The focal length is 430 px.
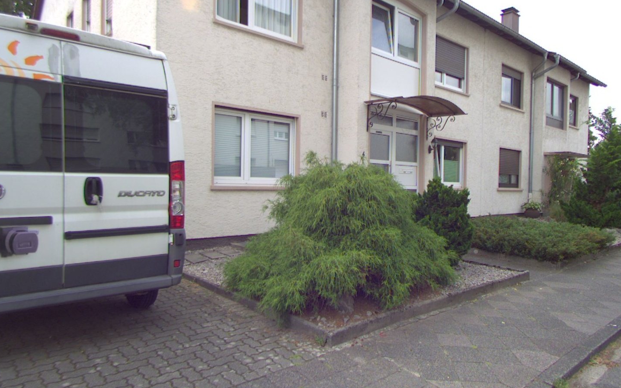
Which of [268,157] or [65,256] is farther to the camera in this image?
[268,157]

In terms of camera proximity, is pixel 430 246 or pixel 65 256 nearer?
pixel 65 256

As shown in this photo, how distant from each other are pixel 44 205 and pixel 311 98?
6133 millimetres

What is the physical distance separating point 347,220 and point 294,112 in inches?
177

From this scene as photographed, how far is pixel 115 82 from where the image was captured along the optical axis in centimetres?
359

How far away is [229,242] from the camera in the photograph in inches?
301

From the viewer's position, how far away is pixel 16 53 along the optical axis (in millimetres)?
3208

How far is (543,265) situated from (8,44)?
8077 millimetres

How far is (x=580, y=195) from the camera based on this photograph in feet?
42.0

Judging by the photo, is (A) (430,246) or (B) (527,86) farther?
(B) (527,86)

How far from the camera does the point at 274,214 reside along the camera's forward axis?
5.20 metres

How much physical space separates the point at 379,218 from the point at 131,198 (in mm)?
2385

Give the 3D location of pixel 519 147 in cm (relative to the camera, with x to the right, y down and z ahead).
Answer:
(751, -160, 1529)

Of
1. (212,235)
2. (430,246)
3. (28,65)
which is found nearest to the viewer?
(28,65)

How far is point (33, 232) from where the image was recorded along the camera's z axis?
3.23 metres

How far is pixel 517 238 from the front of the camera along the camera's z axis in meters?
7.81

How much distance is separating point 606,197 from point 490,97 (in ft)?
14.3

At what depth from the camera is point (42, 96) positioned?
3252mm

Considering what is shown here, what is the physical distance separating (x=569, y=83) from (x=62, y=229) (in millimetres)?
19176

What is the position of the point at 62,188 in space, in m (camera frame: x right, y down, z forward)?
(-1.93, -0.04, 3.38)

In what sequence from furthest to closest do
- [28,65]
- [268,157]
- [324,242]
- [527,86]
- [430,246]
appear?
[527,86] > [268,157] > [430,246] > [324,242] > [28,65]

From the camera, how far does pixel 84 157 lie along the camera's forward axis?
3448 mm

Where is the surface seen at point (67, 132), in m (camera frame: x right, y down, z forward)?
(-1.90, -0.47, 3.38)
